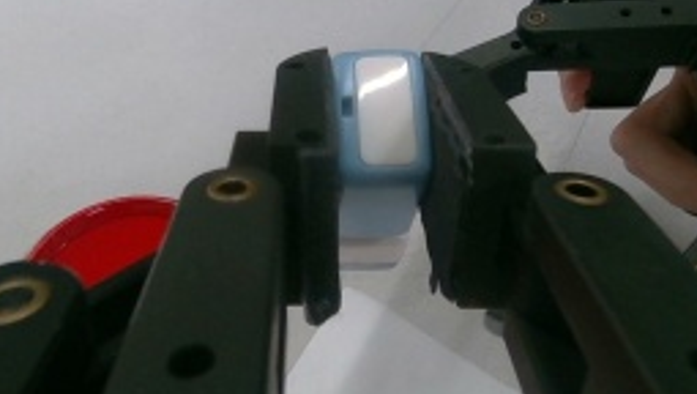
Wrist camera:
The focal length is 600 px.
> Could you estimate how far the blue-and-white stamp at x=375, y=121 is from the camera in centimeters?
Looks like 10.6 cm.
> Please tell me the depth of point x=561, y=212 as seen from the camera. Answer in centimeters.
7.5 cm from the camera.
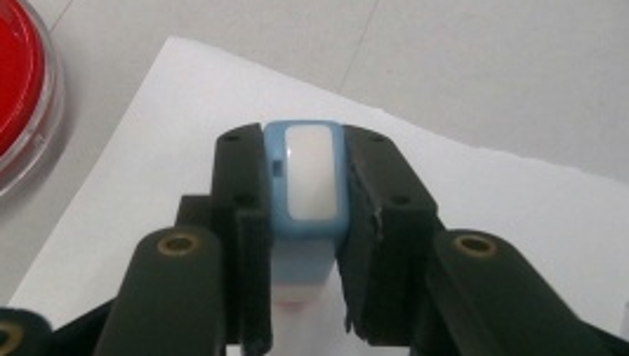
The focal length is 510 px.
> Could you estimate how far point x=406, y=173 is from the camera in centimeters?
Looks like 9.7 cm.
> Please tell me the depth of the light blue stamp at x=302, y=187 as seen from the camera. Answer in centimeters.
10.2 cm from the camera.
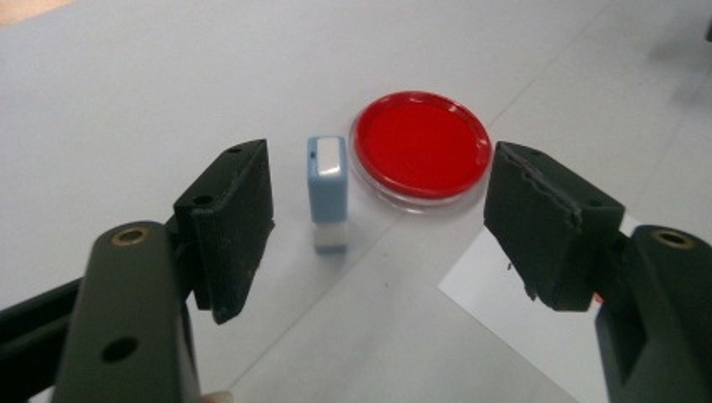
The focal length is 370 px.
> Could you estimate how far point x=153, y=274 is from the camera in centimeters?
Looks like 6.4 cm.
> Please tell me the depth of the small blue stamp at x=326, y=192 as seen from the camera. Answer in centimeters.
15.1 cm from the camera.
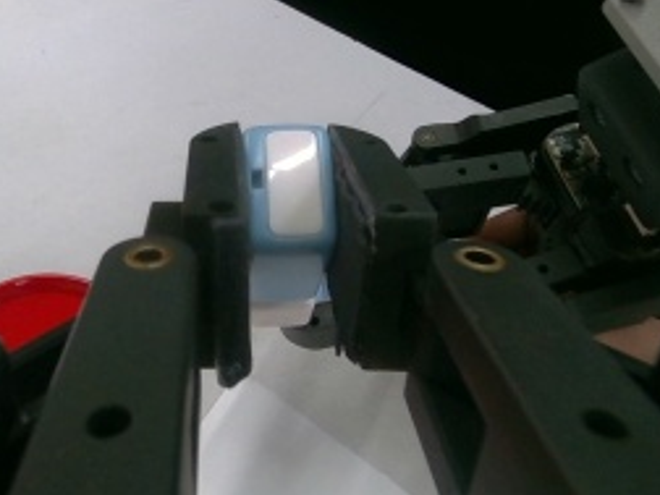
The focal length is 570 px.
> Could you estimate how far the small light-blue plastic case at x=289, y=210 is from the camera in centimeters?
Looks like 10.1 cm.
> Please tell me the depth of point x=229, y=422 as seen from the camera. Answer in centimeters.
21.4 cm from the camera.
